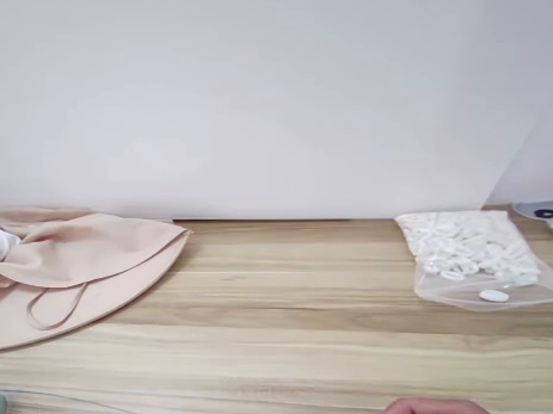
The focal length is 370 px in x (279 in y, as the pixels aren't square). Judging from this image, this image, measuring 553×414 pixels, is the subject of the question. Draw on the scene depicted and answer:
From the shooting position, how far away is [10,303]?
1.055 feet

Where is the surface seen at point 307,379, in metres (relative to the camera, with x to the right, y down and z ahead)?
(0.025, 0.167, 0.254)

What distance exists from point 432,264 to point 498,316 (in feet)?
0.255

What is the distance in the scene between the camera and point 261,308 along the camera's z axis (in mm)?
327

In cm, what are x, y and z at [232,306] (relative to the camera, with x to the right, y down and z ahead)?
(-3.9, 12.0, 32.9)

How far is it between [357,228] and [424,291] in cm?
14.7

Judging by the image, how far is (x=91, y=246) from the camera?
393mm

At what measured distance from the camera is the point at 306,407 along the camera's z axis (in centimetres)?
23.1

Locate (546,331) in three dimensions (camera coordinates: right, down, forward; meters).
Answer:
(0.206, 0.129, 0.308)

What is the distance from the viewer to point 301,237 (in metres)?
0.440

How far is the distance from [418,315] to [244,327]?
0.482ft

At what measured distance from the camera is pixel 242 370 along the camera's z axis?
0.849ft

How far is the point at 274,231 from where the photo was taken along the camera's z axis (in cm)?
45.2

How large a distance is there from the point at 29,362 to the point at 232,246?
0.257 m

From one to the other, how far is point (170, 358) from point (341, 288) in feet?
0.591

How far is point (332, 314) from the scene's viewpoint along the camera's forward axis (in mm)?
321

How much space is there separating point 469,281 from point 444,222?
3.43 inches

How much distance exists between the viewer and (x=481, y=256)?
0.384 metres
